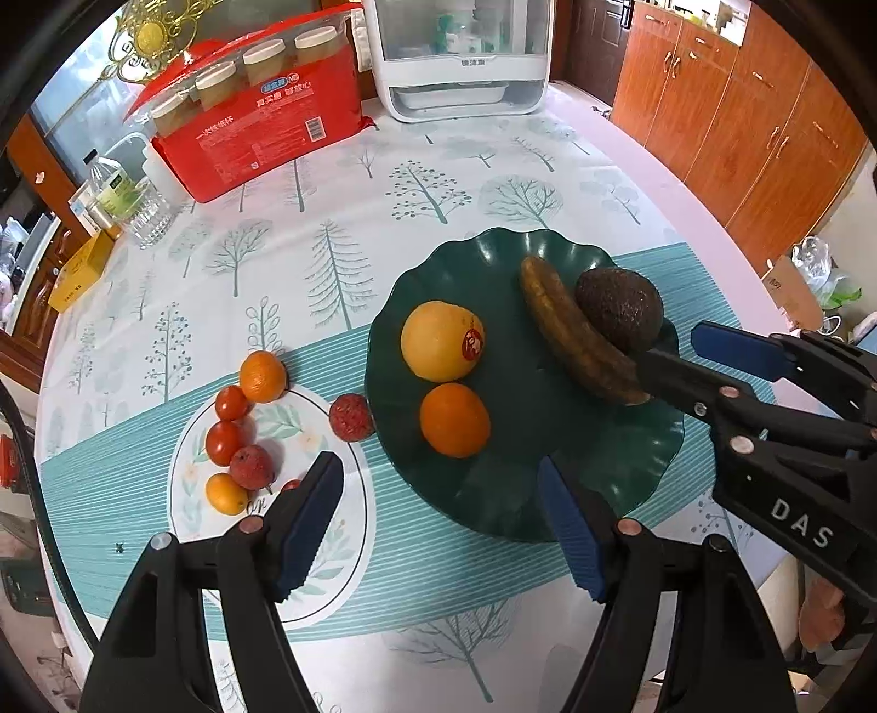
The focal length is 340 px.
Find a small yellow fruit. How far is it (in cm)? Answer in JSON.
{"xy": [226, 494], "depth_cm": 19.7}
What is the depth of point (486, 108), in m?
0.40
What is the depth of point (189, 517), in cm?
21.5
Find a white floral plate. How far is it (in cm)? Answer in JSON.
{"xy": [351, 516], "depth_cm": 21.6}
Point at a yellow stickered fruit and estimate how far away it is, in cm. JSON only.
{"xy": [442, 341], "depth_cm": 20.6}
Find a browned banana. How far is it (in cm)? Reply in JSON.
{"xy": [576, 329], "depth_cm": 21.4}
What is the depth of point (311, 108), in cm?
32.7
